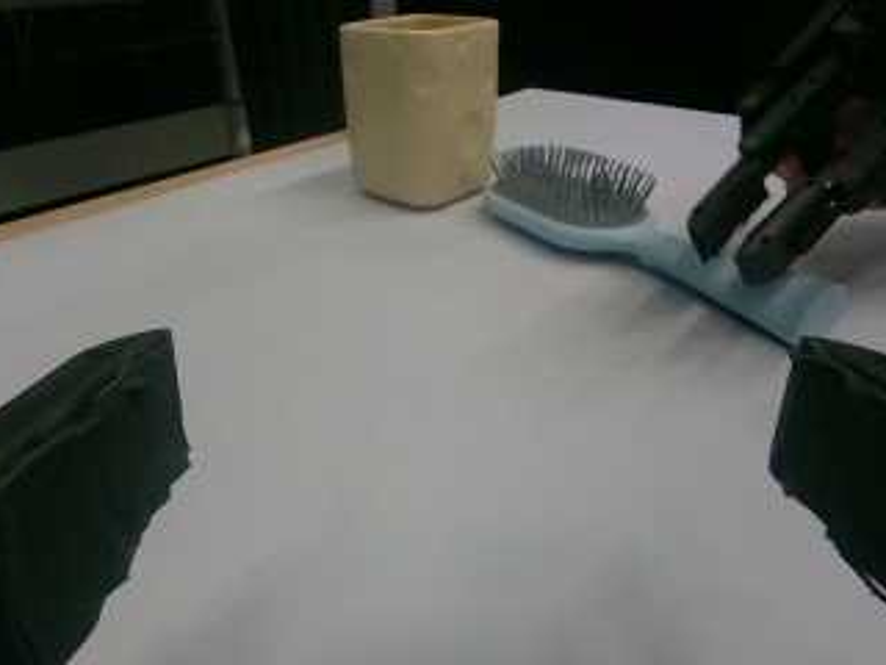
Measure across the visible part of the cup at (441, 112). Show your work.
Physical size ≈ 9.7 cm
Edges: (347, 112), (494, 112)
Apparent size = 494 − 347 = 147 px
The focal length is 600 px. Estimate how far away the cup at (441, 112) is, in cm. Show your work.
Distance = focal length × physical size ÷ apparent size = 600 × 9.7 ÷ 147 = 39.6 cm
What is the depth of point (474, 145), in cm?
40.2
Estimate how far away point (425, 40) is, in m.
0.346
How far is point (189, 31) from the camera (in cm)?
168.6
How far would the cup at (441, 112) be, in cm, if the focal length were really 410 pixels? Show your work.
Distance = focal length × physical size ÷ apparent size = 410 × 9.7 ÷ 147 = 27.1 cm
